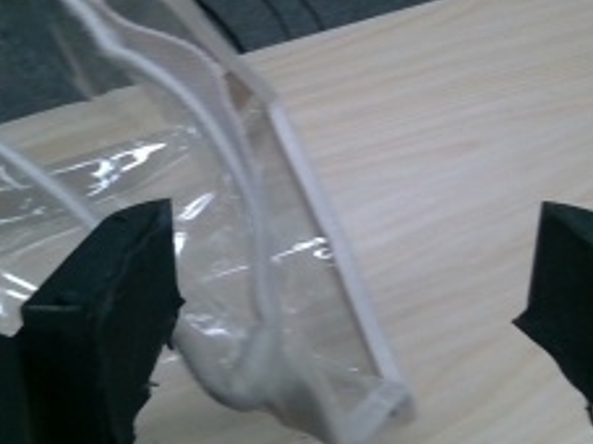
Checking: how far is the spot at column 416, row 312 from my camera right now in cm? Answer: ~30.5 centimeters
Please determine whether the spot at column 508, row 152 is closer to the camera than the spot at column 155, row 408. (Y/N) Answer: N
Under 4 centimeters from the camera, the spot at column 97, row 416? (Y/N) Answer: N
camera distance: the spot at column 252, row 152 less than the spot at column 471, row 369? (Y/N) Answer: N
